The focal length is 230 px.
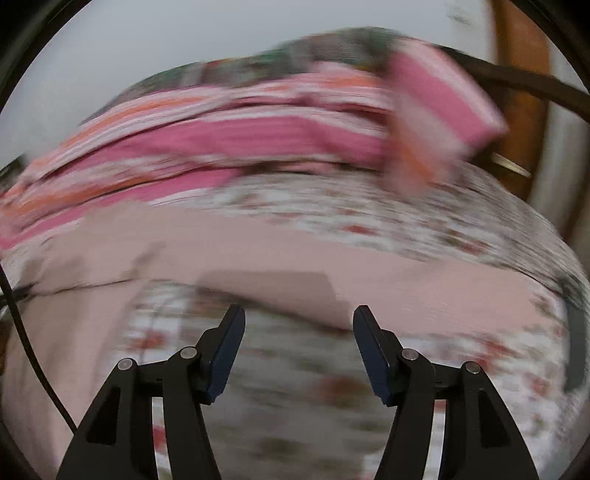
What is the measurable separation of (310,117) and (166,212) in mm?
287

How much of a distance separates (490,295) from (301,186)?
1.070 feet

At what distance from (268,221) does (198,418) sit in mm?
258

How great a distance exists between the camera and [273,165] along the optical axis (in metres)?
0.406

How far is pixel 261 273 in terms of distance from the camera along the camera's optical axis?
8.16 inches

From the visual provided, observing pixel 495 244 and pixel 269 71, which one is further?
pixel 269 71

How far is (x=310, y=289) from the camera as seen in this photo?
0.624 feet

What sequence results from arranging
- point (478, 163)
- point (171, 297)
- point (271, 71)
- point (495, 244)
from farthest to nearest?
point (271, 71), point (478, 163), point (495, 244), point (171, 297)

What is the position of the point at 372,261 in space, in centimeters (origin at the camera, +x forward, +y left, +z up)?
(21.7, -7.2, -1.0)

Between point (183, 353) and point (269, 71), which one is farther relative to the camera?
point (269, 71)

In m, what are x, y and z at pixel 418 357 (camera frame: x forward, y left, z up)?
(0.069, -0.044, -0.039)

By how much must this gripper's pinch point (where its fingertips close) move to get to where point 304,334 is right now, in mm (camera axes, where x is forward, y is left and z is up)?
(26, -3, -23)

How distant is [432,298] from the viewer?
17.1cm

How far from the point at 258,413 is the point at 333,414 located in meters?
0.044

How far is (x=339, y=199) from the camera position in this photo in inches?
13.30

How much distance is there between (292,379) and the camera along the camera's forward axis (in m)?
0.127

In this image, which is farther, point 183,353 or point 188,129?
point 188,129

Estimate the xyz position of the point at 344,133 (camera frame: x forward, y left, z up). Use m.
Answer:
(0.364, -0.080, 0.211)

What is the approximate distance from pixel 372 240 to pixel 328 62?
38.9cm

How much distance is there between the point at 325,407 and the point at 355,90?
0.456 meters

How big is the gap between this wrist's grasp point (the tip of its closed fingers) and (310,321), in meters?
0.039

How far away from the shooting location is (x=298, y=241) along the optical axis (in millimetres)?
250

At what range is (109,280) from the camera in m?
0.189

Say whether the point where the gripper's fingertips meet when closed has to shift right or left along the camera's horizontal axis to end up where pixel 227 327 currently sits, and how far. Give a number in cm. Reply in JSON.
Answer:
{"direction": "left", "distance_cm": 3.2}

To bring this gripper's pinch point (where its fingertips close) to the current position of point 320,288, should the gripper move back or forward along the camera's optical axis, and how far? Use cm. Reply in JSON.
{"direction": "forward", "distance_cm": 6.2}

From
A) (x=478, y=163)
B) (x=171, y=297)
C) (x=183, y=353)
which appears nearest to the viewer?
(x=183, y=353)

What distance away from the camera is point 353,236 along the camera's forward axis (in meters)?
0.258
